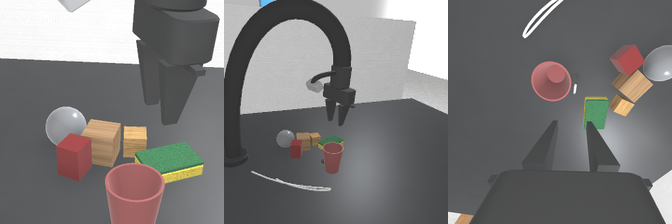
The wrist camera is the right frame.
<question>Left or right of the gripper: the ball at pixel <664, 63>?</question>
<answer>right</answer>
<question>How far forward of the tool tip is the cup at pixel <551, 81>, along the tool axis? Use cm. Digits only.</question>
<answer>13.7</answer>
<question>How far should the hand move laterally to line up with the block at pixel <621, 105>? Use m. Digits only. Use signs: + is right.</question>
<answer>0.114</answer>
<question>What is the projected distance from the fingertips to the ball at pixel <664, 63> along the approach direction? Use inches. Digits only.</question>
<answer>3.6</answer>
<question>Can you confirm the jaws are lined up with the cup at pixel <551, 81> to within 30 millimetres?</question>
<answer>no</answer>
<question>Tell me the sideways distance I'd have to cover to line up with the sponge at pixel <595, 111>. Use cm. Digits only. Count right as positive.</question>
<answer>5.7</answer>
